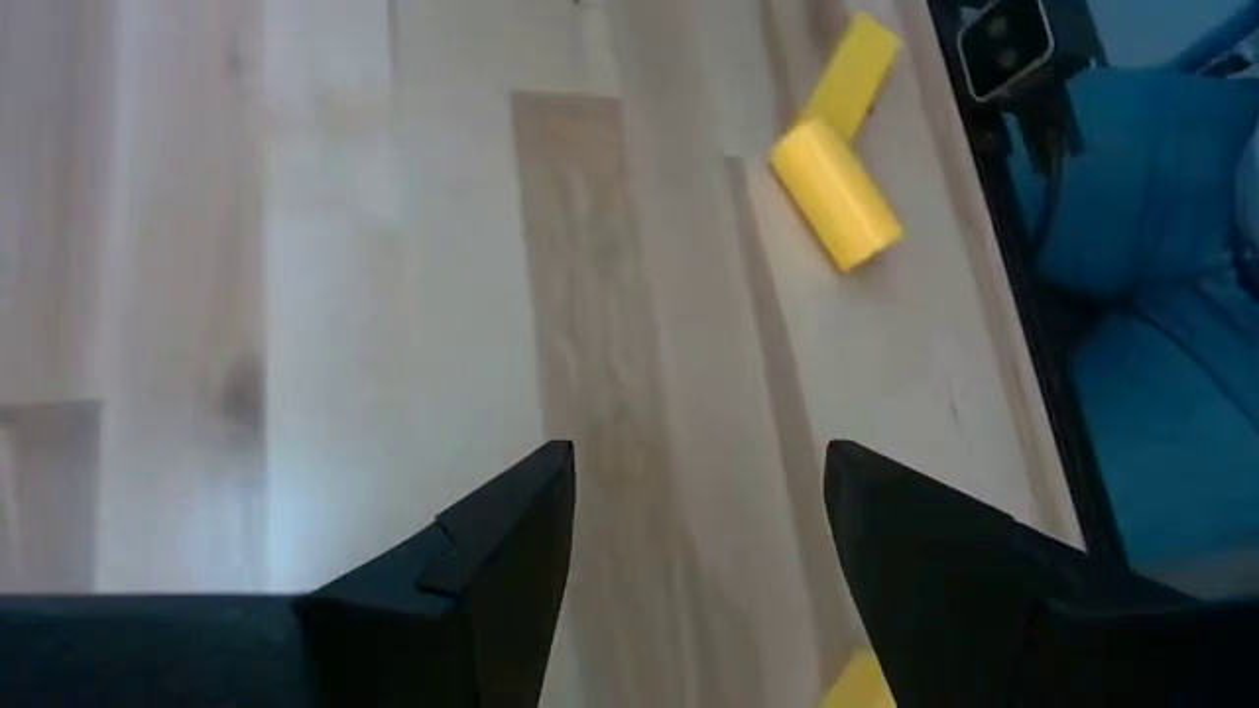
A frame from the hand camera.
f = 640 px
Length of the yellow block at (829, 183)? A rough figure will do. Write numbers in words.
six centimetres
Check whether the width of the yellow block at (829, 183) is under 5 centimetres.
yep
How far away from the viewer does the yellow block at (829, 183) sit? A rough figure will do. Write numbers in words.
twenty-six centimetres
